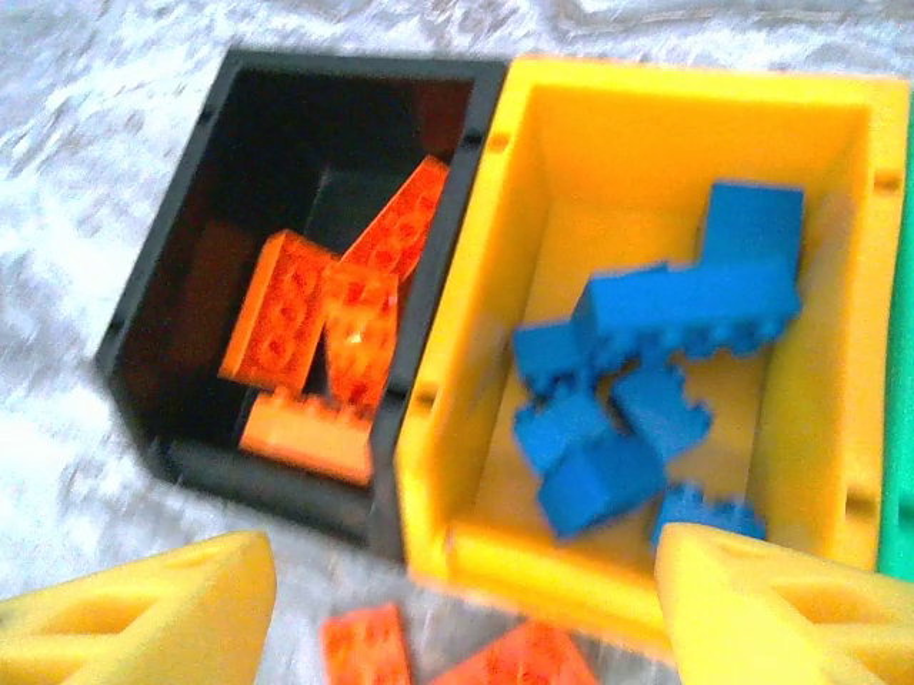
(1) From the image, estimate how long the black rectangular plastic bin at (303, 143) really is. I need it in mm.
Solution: 176 millimeters or so.
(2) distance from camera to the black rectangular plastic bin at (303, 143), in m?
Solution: About 0.264 meters from the camera.
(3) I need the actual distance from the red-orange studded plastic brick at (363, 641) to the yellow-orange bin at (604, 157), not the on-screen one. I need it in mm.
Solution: They're about 209 millimeters apart.
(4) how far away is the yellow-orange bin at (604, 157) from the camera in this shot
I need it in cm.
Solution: Somewhere near 21.4 centimeters.
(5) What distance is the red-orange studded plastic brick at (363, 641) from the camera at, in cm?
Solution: Its depth is about 21.5 centimeters.
